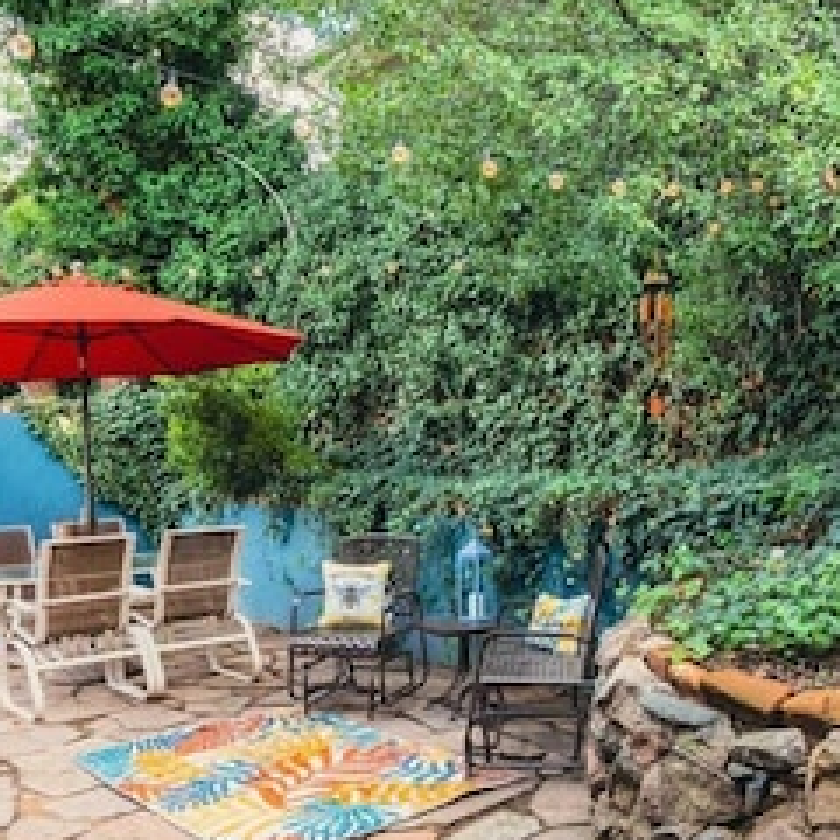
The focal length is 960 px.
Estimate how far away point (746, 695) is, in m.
2.141
